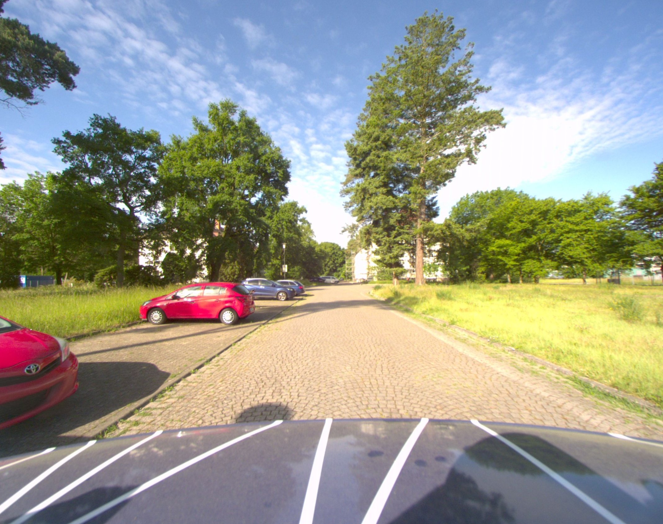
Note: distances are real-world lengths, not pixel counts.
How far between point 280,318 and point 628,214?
31992 millimetres

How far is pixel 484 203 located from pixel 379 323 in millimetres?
48021

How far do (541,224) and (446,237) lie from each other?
13.7 meters

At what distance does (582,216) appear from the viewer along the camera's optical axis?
30032 millimetres

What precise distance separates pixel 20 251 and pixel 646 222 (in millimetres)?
71396

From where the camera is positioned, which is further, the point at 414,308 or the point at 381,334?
the point at 414,308

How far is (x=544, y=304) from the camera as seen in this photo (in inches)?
540

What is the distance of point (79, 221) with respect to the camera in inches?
1088

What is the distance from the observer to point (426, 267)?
31.2m

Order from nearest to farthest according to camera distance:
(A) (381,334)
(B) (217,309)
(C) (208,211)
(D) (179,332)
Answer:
(A) (381,334)
(D) (179,332)
(B) (217,309)
(C) (208,211)

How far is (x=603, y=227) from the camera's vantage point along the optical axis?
2765 cm

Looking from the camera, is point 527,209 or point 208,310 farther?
point 527,209

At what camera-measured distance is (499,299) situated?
15524mm

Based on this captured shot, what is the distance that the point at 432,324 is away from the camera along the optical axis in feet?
33.2

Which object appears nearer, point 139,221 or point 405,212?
point 405,212

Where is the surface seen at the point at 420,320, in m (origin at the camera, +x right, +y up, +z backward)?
(3.55, -2.36, -11.23)

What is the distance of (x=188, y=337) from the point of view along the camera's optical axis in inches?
325

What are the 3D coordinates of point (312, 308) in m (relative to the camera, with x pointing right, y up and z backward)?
(-1.03, -2.54, -15.30)

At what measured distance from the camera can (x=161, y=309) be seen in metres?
9.59

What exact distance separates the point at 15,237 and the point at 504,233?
203ft

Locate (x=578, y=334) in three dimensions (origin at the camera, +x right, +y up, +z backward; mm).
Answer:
(6087, -1808, -6943)

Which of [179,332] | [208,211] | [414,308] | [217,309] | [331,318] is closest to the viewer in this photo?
[179,332]

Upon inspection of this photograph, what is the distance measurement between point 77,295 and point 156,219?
12.9 metres
